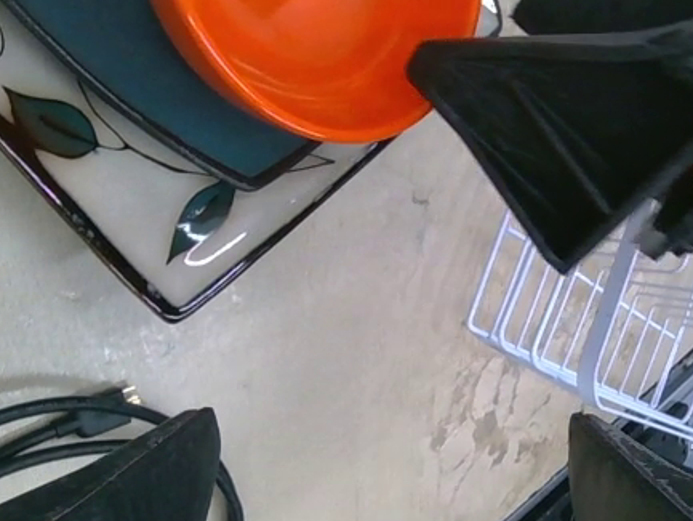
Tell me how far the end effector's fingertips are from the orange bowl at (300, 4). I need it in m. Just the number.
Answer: 0.144
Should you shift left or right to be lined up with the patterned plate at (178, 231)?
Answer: left
